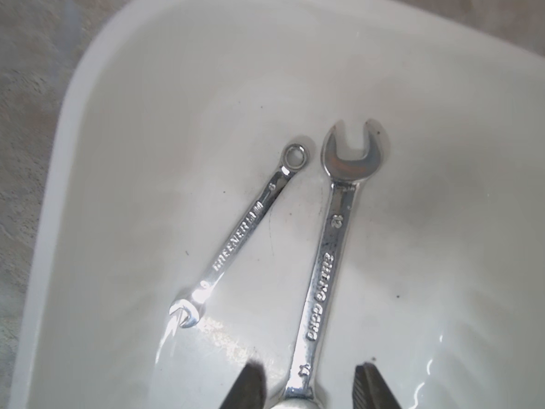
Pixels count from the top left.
Q: Distance and direction, both horizontal and vertical, from the gripper's aim to the silver open-ended wrench seen at (x=298, y=405), in centimeters? No need to be exact. Spell it out.
A: one centimetre to the left, seven centimetres down
Q: Within 3.3 centimetres, is the end effector aimed at the smaller silver wrench seen at (x=190, y=302)?
A: no
Q: How far must you still advance to be level with the silver open-ended wrench seen at (x=298, y=405), in centimeters? No need to be exact. Spell it out.
A: three centimetres
Q: What is the depth gap between the gripper fingertips and the smaller silver wrench seen at (x=190, y=302), along the approach direction only, in centimeters? No need to be exact. Spell it out.
A: five centimetres
